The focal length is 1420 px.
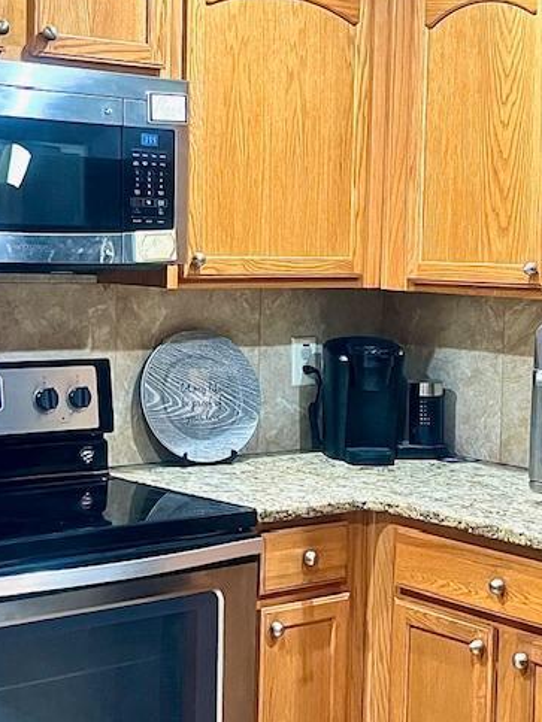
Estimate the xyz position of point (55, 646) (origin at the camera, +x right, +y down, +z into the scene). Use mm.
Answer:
(-400, 532, 2675)

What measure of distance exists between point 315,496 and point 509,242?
72cm

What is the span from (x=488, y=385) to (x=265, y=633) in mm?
960

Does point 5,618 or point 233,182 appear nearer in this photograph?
point 5,618

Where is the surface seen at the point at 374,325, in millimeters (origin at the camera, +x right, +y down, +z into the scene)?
(284, -97, 3921)

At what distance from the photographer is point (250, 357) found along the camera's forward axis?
3.62 m

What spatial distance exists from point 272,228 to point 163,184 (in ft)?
1.12

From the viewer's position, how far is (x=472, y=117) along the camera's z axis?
3.28 metres

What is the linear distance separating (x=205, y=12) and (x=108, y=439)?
102cm

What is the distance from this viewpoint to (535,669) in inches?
113

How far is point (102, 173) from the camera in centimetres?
299

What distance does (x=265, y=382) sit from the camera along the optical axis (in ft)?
12.0

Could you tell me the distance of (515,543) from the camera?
113 inches

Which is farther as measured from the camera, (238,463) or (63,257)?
(238,463)

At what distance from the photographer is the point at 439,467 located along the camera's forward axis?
3507 millimetres

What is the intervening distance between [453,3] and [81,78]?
0.94m

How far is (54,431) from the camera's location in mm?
3178

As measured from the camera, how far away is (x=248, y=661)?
2939 mm

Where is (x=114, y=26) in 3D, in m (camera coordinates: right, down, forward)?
(-0.33, -0.71, 3.01)

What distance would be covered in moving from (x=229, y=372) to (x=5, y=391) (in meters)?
0.64

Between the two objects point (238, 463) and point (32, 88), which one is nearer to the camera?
point (32, 88)
